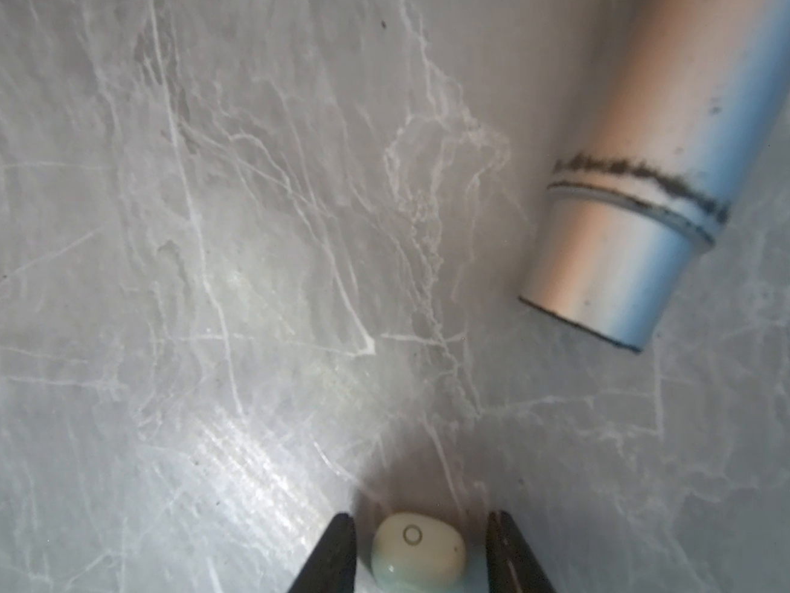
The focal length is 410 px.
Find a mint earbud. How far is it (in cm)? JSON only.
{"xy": [418, 556], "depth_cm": 8.9}
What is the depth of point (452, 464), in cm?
9.8
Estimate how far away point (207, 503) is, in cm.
10.3
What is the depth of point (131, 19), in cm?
10.0
